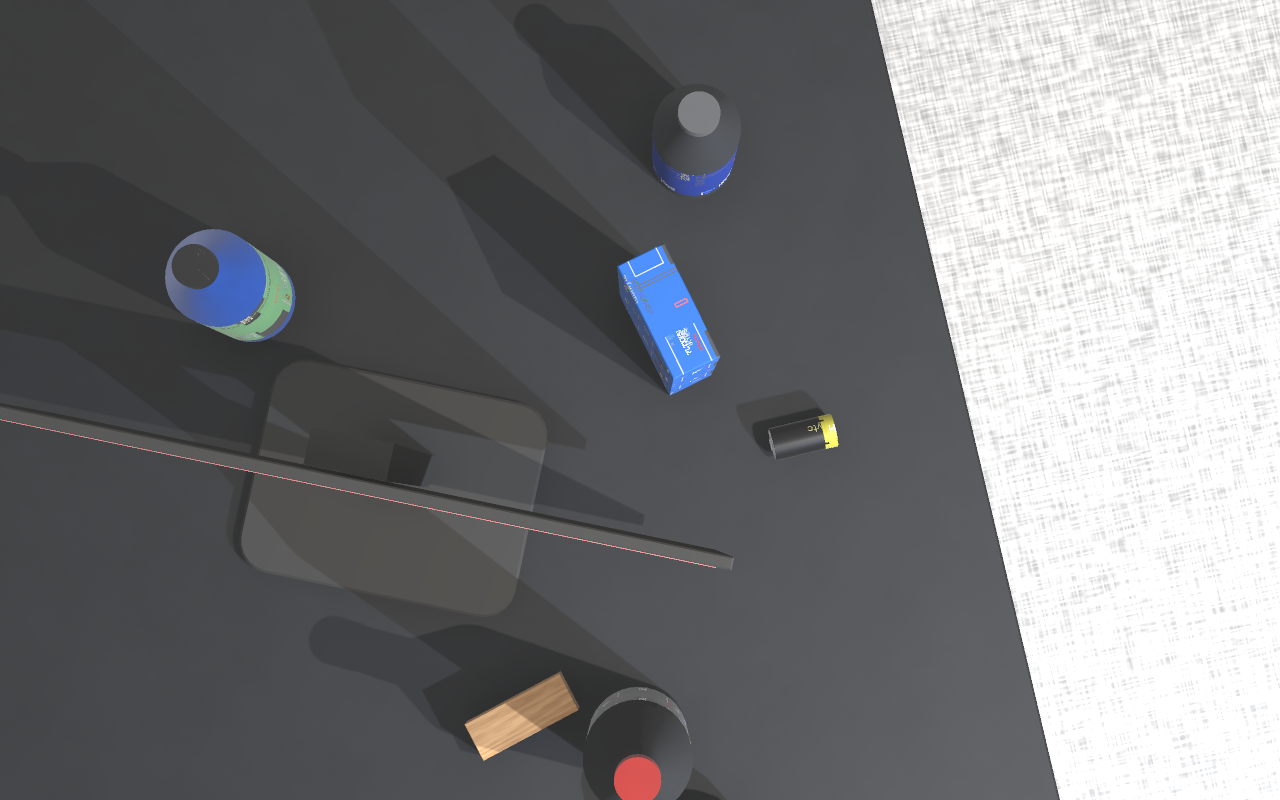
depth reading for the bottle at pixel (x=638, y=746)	135 centimeters.
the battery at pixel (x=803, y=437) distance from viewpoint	158 centimeters.
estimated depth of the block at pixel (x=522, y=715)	157 centimeters.
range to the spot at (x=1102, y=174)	226 centimeters.
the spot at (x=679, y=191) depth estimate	160 centimeters.
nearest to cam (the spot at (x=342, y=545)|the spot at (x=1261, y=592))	The spot at (x=342, y=545).
